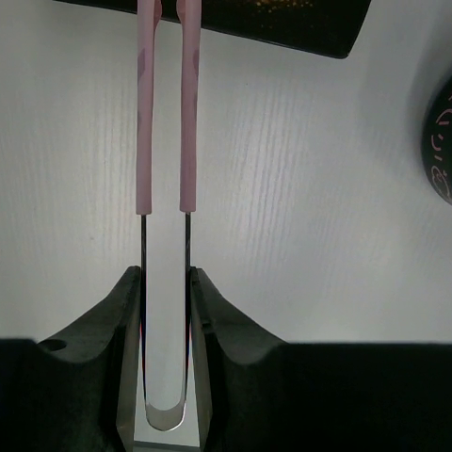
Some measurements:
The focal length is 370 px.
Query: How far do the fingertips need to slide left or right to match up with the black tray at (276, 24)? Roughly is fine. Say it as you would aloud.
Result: Two inches to the right.
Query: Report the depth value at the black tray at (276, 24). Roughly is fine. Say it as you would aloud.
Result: Eight inches.
